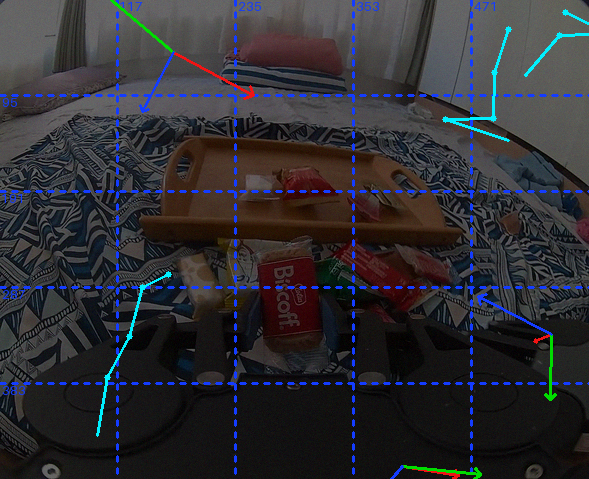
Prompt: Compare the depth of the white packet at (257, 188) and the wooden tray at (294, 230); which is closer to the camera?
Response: The wooden tray

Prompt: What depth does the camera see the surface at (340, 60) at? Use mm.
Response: Around 1238mm

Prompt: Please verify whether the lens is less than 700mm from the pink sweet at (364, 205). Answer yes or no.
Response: Yes

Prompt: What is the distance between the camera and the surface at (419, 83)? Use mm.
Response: Around 1486mm

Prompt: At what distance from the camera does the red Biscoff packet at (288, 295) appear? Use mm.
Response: Around 151mm

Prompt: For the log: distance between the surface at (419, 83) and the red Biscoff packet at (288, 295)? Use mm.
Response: Around 1878mm

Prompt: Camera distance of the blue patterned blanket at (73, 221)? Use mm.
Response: Around 230mm

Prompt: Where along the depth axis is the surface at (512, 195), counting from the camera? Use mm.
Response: Around 533mm

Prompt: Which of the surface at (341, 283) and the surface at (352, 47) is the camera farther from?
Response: The surface at (352, 47)

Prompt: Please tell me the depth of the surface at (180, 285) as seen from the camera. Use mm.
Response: Around 209mm

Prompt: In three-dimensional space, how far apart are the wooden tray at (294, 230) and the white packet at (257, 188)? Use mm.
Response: Around 78mm

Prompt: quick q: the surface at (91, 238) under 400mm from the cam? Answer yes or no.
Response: Yes

